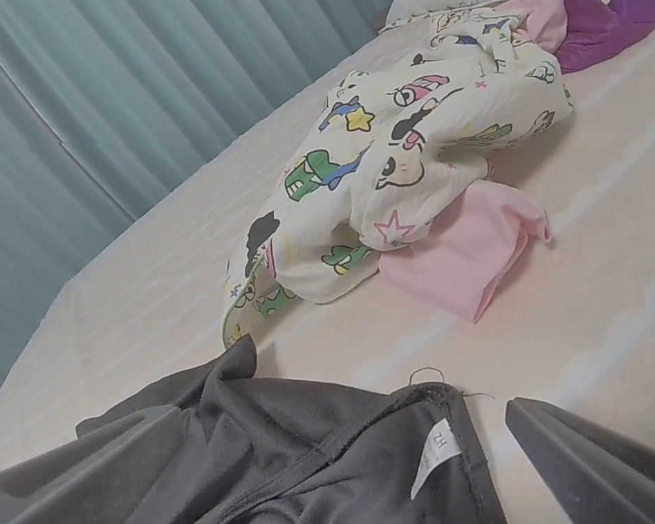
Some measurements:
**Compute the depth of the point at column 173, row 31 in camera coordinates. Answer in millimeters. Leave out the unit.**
1176

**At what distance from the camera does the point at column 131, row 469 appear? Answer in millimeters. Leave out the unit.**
70

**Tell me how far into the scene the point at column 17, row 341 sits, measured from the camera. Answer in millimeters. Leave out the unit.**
1682

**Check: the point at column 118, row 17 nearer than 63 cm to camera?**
nope

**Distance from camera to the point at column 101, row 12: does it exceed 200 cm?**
nope

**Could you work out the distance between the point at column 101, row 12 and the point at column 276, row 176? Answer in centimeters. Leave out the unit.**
125.4

